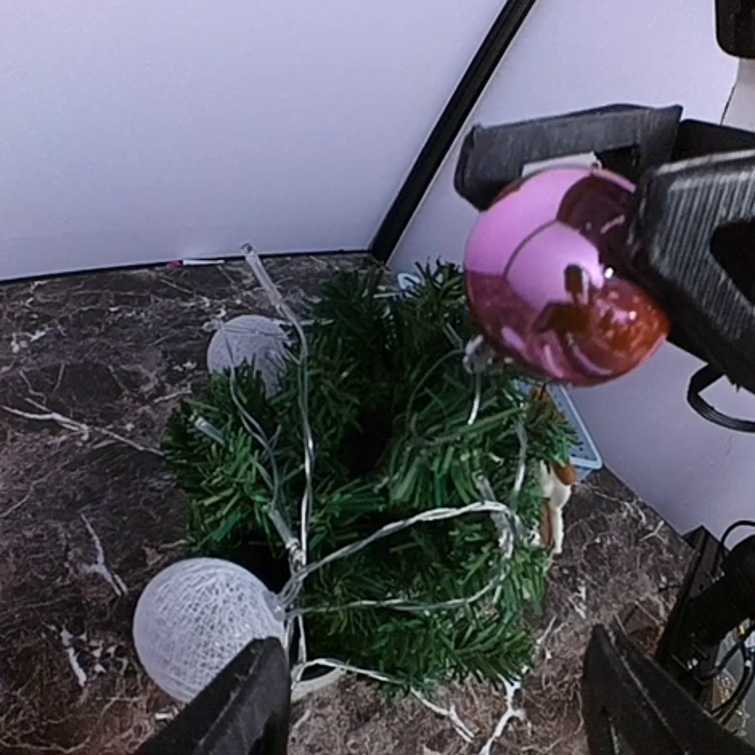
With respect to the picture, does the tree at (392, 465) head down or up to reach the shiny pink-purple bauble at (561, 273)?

up

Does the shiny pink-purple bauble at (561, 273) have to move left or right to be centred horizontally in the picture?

left

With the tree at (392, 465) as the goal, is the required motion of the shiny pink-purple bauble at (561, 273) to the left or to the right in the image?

left

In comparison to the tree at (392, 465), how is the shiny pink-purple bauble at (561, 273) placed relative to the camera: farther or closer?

closer

